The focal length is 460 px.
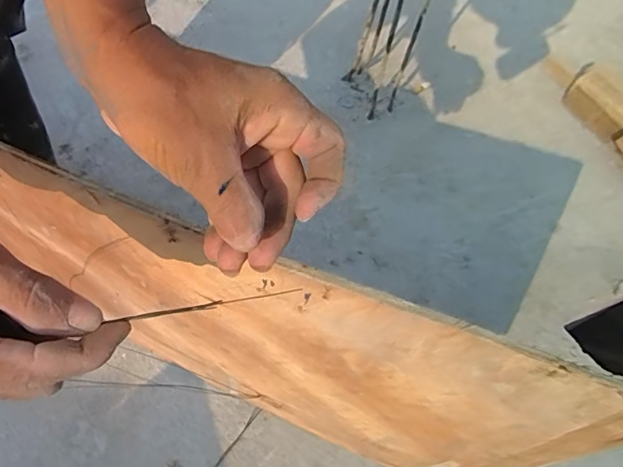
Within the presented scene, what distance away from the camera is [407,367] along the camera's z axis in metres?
0.354

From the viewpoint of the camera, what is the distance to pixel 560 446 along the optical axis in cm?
37.3

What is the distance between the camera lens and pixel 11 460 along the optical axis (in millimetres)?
509

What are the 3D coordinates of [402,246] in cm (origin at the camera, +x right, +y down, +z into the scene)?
(14.2, 2.8, 82.1)

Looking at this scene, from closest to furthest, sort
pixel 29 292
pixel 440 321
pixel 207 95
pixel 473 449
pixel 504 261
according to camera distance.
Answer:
1. pixel 29 292
2. pixel 207 95
3. pixel 440 321
4. pixel 473 449
5. pixel 504 261

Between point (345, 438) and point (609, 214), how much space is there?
63.6 centimetres

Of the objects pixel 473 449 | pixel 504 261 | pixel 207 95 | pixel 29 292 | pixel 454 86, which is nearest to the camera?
pixel 29 292

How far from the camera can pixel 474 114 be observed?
40.01 inches

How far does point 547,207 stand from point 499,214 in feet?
0.270

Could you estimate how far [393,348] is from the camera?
338mm

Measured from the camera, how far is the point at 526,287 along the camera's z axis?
0.793m

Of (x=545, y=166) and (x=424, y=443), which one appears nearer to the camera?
(x=424, y=443)

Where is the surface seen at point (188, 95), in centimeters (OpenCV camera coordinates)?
(-5.5, -5.9, 20.2)

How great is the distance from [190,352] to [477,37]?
97.0cm

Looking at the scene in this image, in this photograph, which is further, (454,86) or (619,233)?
(454,86)

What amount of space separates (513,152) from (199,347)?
2.371 ft

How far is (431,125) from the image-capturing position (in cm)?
100.4

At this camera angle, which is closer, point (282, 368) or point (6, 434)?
point (282, 368)

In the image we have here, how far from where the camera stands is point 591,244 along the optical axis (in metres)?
0.838

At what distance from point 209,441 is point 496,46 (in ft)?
3.359

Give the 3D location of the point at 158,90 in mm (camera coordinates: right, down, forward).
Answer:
(-68, -62, 199)

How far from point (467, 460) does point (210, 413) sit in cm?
32.1

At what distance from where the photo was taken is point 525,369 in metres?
0.307
